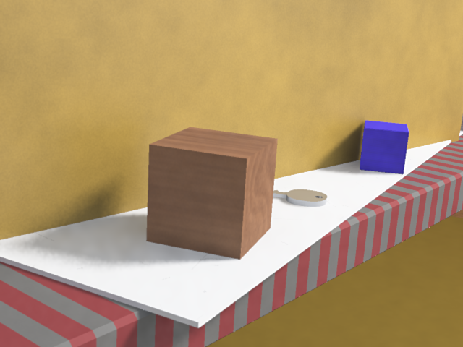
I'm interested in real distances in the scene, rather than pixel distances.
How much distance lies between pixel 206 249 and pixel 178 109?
0.266 feet

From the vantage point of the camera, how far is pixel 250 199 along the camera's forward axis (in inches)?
10.79

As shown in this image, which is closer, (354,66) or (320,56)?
(320,56)

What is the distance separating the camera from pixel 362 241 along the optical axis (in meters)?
0.35

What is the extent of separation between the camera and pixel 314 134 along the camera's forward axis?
407mm

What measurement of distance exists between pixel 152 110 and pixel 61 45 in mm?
56

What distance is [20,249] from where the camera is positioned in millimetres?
269

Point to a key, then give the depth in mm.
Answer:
[303, 197], 349 mm

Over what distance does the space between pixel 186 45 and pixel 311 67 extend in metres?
0.10

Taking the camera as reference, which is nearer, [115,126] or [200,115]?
[115,126]

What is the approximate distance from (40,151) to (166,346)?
0.10m

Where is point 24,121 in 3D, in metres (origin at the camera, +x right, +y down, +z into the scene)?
(-0.082, -0.021, 0.273)

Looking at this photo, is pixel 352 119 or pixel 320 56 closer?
pixel 320 56

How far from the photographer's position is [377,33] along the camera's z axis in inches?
16.86

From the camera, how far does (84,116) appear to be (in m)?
0.29

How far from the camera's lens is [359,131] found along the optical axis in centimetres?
43.9

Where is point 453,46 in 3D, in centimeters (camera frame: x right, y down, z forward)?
(16.0, -9.2, 49.7)

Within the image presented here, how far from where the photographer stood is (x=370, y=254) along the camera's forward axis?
1.169 feet
